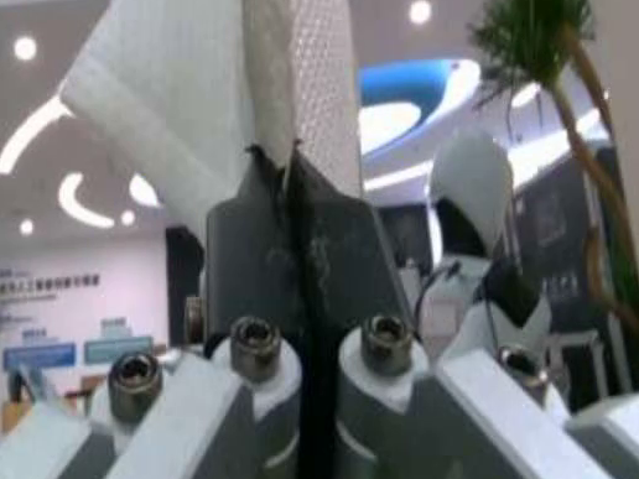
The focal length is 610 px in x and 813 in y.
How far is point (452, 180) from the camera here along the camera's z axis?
4.567ft

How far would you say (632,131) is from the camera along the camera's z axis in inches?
76.24

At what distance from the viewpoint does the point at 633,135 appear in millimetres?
1933

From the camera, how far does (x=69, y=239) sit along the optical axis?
19.804 ft

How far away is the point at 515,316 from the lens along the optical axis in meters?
1.157
